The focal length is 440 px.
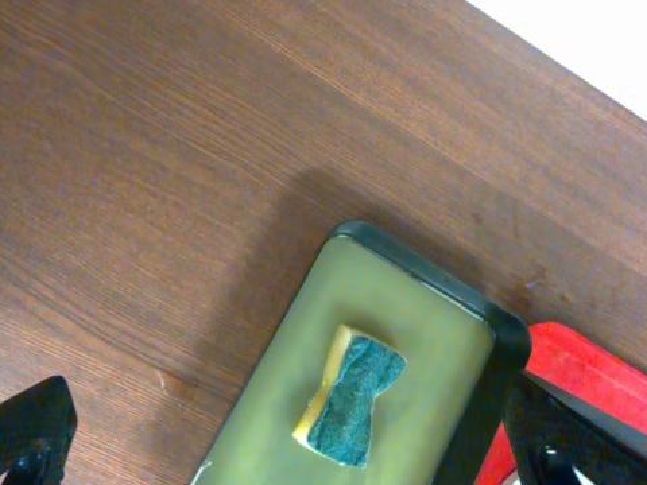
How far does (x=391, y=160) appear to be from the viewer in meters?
0.380

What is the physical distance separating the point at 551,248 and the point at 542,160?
0.271 feet

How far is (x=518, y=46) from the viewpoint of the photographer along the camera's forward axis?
42.7 centimetres

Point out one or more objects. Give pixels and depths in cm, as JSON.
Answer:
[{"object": "green basin", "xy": [278, 364], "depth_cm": 33.4}, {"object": "sponge", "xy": [352, 394], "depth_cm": 32.4}]

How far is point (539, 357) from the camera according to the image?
0.402 metres

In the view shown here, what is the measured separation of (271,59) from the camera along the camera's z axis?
0.359 meters

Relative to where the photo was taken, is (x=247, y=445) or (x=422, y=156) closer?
(x=247, y=445)

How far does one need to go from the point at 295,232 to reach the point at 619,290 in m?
0.320

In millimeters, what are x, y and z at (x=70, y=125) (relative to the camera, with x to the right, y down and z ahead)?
(-188, -87, 311)

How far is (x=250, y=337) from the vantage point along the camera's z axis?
33.4cm

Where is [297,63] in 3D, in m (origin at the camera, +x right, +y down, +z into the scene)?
(-0.022, -0.149, 0.365)

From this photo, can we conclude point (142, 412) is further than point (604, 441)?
Yes

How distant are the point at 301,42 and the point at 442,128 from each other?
0.475 ft

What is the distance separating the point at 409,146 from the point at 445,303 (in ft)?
0.455

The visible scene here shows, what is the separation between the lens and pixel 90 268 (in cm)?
30.6

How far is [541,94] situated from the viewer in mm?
430

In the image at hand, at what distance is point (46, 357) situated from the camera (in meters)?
0.293

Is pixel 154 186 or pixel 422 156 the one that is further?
pixel 422 156
